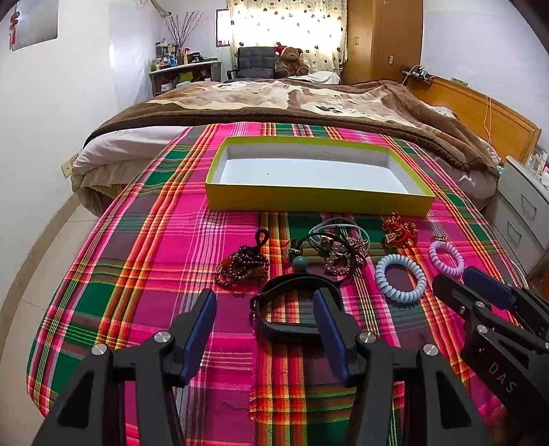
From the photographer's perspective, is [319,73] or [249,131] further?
[319,73]

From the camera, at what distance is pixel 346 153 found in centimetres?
35.0

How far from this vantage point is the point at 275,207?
240mm

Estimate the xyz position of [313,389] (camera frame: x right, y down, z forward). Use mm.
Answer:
(26, 104, 112)

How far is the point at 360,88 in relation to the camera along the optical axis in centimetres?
162.8

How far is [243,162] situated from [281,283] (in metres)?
0.221

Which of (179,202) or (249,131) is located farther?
(249,131)

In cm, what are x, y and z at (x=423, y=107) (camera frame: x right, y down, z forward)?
(87.7, -68.4, 97.7)

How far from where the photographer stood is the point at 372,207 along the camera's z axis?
0.797 feet

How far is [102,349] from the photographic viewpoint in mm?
55

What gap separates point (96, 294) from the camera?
14.7cm

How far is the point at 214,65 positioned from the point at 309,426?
2.669m

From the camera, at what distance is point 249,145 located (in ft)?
1.120

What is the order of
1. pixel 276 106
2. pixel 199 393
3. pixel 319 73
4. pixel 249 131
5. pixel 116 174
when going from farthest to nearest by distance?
pixel 319 73, pixel 276 106, pixel 116 174, pixel 249 131, pixel 199 393

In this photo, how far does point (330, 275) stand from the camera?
0.607ft

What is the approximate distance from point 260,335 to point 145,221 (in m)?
0.176

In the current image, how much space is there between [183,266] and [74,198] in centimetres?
148.9
